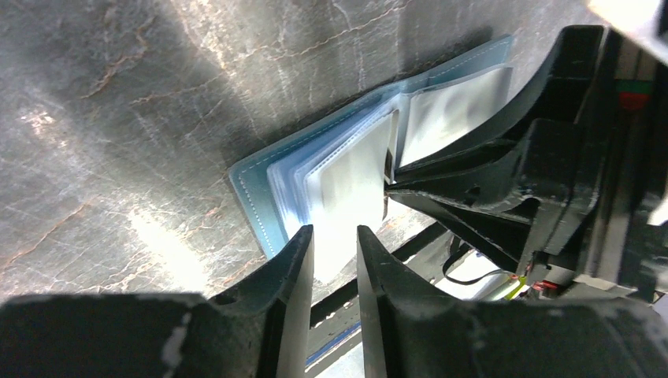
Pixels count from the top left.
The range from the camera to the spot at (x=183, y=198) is 0.130 m.
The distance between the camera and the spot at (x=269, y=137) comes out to 0.135 m.
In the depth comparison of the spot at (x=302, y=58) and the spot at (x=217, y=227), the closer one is the spot at (x=302, y=58).
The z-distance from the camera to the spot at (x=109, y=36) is 0.086 m.
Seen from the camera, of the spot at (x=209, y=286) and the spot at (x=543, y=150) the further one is the spot at (x=209, y=286).
